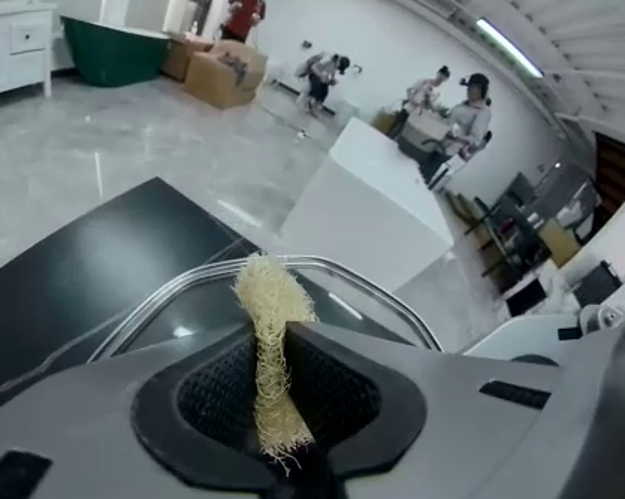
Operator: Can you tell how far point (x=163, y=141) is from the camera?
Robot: Around 126 centimeters.
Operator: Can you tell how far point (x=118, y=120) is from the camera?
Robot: Around 112 centimeters.
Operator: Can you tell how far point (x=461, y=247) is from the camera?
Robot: Around 289 centimeters.
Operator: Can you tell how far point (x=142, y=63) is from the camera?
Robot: Around 138 centimeters.
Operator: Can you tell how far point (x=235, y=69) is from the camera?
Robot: Around 173 centimeters.
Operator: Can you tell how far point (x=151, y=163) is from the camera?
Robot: Around 110 centimeters.
